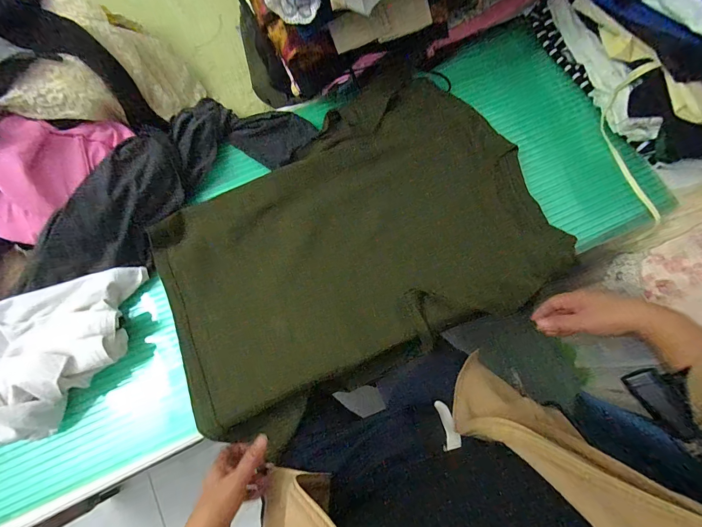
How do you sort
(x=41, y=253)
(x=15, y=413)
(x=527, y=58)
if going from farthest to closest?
(x=527, y=58)
(x=41, y=253)
(x=15, y=413)

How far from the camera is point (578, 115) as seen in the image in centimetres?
56.3

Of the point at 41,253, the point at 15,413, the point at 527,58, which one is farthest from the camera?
the point at 527,58

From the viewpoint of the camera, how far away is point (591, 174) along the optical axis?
1.859 feet

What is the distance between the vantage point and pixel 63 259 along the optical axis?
17.36 inches

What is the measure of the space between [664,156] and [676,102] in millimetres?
76

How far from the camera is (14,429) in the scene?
1.312 ft

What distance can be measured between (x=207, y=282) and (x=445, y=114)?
45.1cm

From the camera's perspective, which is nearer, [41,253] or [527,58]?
[41,253]

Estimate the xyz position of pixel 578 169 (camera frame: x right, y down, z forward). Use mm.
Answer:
(394, -163, 583)

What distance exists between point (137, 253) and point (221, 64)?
0.41m

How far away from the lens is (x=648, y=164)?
528mm

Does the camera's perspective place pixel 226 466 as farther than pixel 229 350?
No

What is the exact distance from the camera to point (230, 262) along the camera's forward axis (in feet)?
1.69

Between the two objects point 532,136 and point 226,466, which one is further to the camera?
point 532,136

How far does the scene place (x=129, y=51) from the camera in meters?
0.51

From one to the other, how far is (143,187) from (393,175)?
372 millimetres

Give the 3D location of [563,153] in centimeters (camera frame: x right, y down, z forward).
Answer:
(37.7, -19.6, 59.8)

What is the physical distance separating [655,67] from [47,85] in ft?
2.69

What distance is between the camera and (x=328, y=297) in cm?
54.3

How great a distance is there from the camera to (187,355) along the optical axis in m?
0.46

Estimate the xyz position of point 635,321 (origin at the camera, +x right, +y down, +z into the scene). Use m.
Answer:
(0.319, 0.065, 0.378)

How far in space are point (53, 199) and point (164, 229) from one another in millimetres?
127
